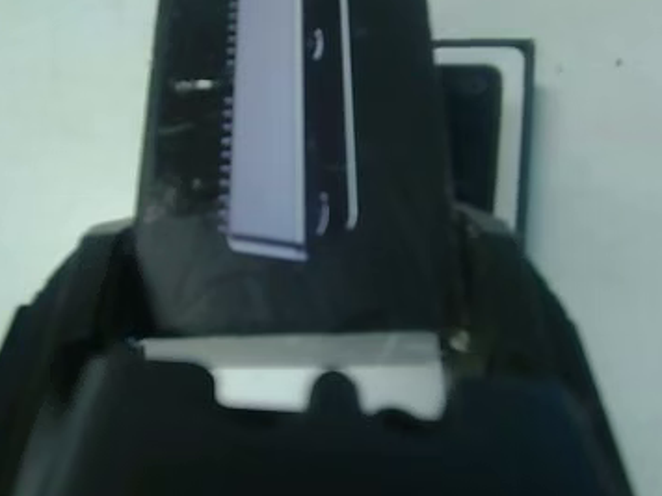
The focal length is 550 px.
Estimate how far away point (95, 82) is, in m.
0.262
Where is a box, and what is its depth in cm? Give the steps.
Location: (294, 210)
Endpoints: (149, 99), (437, 90)
Apparent span = √((437 - 149)² + (99 - 90)²) = 288 px
Physical span ≈ 5.6 cm
Distance from the camera = focal length × physical span / apparent span = 550 × 5.6 / 288 = 10.7 cm
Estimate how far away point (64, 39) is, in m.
0.273
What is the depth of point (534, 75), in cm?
21.4
